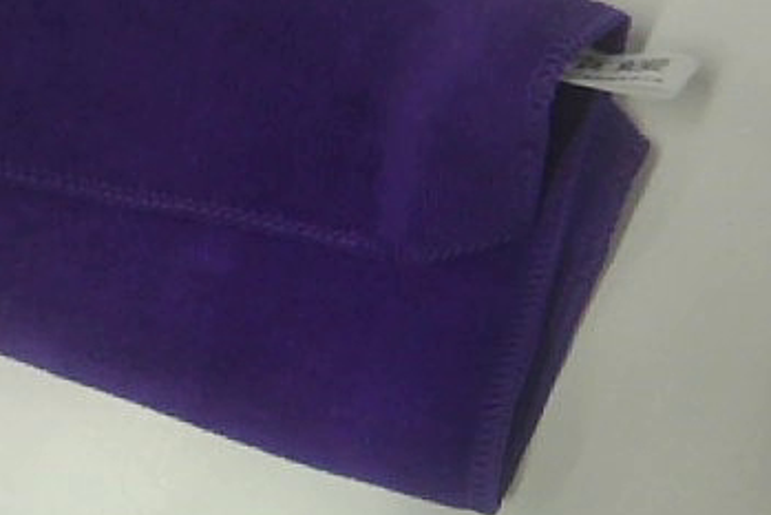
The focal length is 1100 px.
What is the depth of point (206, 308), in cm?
27.1
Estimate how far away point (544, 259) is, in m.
0.261
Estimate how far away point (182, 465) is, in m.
0.290
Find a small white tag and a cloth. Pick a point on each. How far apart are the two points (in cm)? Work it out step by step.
Small white tag: at (657, 76), depth ≈ 25.8 cm
Cloth: at (239, 160), depth ≈ 26.3 cm
Difference in the image plane ≈ 9.9 cm
Depth difference = 26.3 − 25.8 = 0.5 cm
Total distance = √(difference in the image plane² + depth difference²) = √(9.9² + 0.5²) = 9.9 cm
